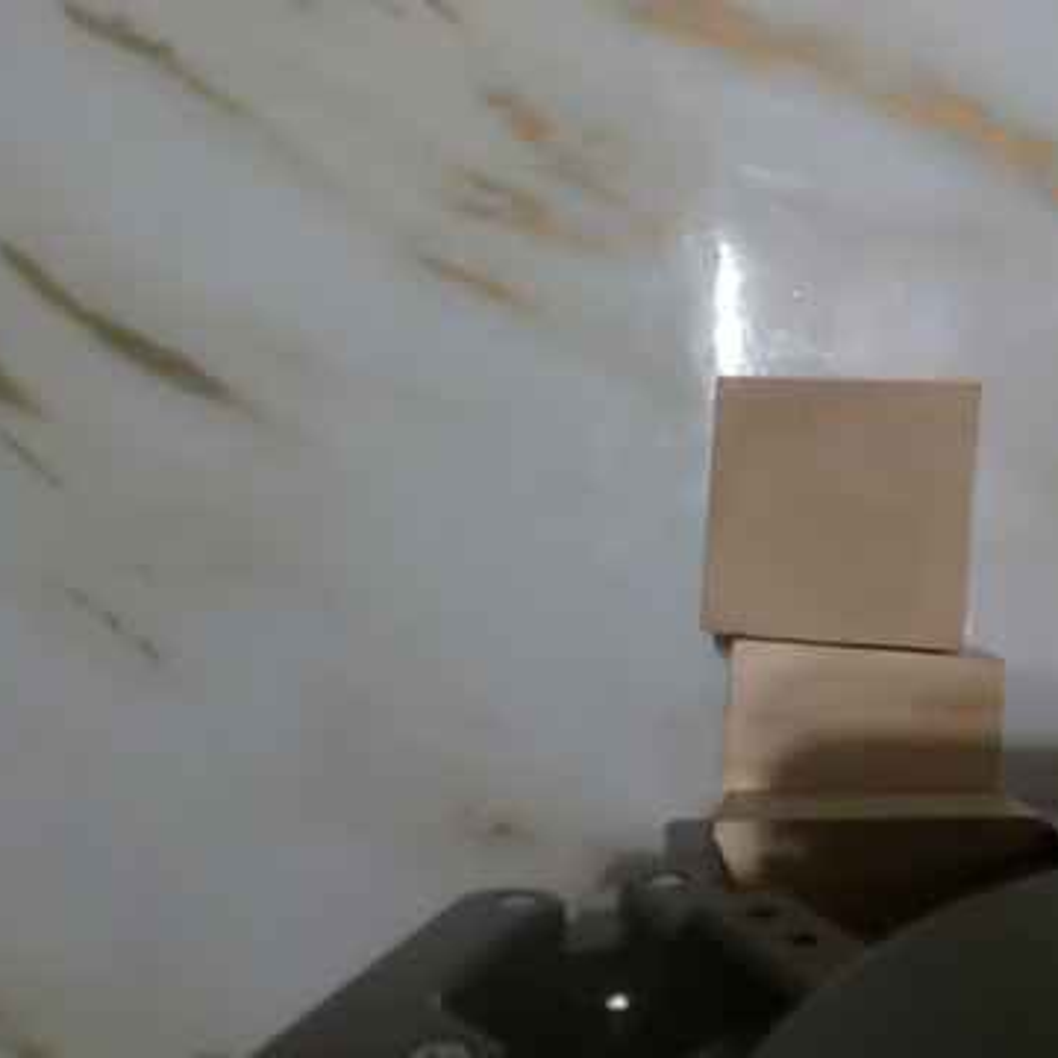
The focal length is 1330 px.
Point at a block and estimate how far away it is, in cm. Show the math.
Position in the image: (841, 498)
Opposite edges: (832, 640), (848, 379)
Span in pixels = sqrt((848 - 832)**2 + (640 - 379)**2) = 261 px
Real span ~ 4.8 cm
Depth = focal length * real span / span in pixels = 1330 * 4.8 / 261 = 24.5 cm
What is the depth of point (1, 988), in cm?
31.2
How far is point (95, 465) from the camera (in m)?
0.311
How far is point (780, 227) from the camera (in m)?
0.293
